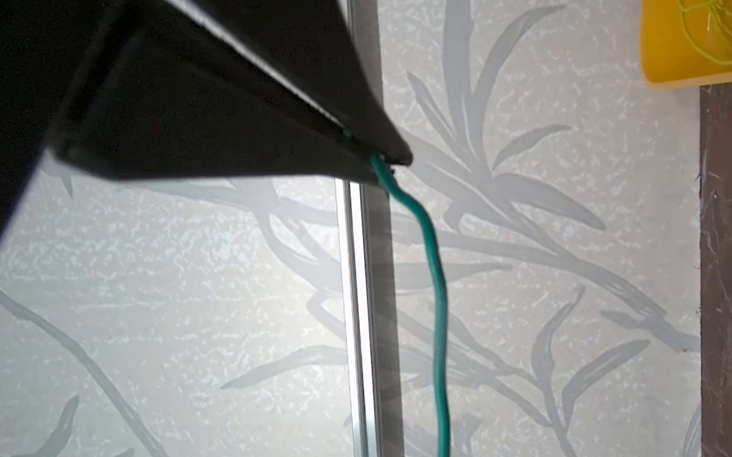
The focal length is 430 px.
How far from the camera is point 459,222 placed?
0.519m

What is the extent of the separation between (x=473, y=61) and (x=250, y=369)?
0.462 metres

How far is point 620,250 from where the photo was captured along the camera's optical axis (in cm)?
46.0

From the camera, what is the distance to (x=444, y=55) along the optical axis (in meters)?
0.526

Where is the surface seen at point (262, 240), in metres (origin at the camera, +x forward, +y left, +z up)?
(0.592, 0.126, -0.017)

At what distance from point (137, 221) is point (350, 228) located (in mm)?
303

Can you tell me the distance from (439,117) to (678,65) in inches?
9.98

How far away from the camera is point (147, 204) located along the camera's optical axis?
63.7cm

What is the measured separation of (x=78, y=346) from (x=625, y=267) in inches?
28.62

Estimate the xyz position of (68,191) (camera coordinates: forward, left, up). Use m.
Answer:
(0.667, 0.383, 0.039)

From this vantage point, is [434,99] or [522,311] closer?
[522,311]

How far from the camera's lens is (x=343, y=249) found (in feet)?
1.696

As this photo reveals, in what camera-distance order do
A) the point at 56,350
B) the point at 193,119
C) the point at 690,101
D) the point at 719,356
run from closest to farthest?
the point at 193,119
the point at 719,356
the point at 690,101
the point at 56,350

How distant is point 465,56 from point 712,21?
250 millimetres

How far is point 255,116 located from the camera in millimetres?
78

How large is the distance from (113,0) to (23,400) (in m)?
0.810

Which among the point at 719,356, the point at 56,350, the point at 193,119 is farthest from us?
the point at 56,350

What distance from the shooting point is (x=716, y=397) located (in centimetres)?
36.2

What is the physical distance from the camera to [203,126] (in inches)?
2.89

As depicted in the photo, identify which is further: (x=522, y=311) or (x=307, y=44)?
(x=522, y=311)

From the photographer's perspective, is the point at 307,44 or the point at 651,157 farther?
the point at 651,157

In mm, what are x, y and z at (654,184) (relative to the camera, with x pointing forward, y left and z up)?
(450, -330, 48)

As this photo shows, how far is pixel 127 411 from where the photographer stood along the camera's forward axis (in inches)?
25.44
